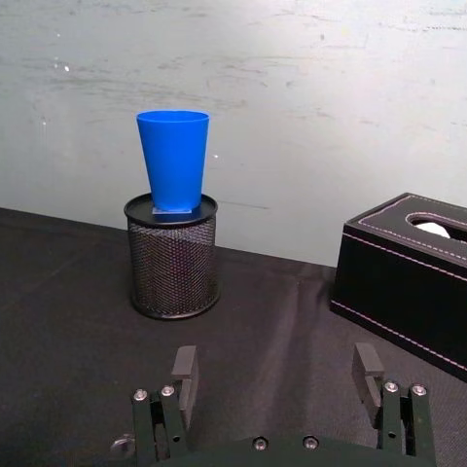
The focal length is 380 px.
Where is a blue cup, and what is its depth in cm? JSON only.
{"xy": [173, 135], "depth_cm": 30.9}
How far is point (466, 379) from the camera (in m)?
0.298
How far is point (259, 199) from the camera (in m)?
0.731
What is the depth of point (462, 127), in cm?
57.2
